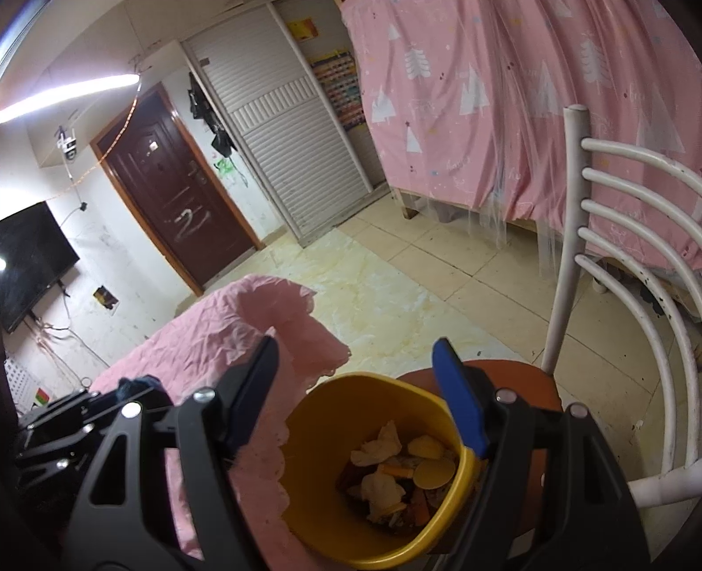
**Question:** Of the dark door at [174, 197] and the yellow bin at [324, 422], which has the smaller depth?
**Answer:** the yellow bin

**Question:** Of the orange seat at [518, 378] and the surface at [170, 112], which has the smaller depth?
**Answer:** the orange seat at [518, 378]

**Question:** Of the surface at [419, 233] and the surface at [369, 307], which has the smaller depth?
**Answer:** the surface at [369, 307]

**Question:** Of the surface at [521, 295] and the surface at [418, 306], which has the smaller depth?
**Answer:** the surface at [521, 295]

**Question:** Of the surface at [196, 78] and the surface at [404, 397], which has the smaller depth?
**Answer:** the surface at [404, 397]

